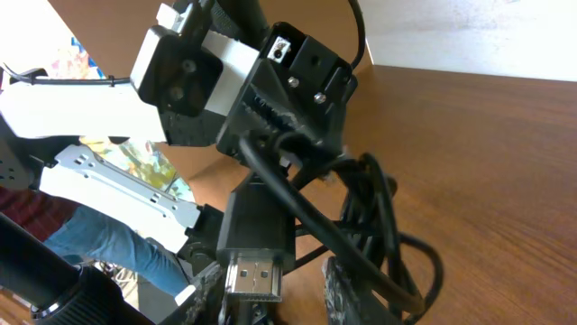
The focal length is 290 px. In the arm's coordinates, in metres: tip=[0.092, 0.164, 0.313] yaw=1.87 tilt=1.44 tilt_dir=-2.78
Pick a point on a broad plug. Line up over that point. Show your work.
Broad plug: pixel (253, 265)
Going straight down, the gripper lands at: (285, 269)
Offset right in the picture ≈ -0.008 m
Offset up in the picture ≈ -0.002 m
Picture right, in the arm's axes = (cos(yaw), sin(yaw)) = (cos(1.87), sin(1.87)) = (-0.295, 0.956)
Picture up, in the arm's axes = (-sin(yaw), cos(yaw)) = (-0.956, -0.295)
Move = offset right × picture right + offset up × picture up = -0.008 × (-0.295, 0.956) + (-0.002) × (-0.956, -0.295) = (0.004, -0.007) m
New position = tip + move = (0.092, 0.164) + (0.004, -0.007) = (0.096, 0.157) m
Distance to move = √(0.004² + (-0.007)²) = 0.008 m
Lined up before moving (within 0.02 m)? 0.008 < 0.02, so yes
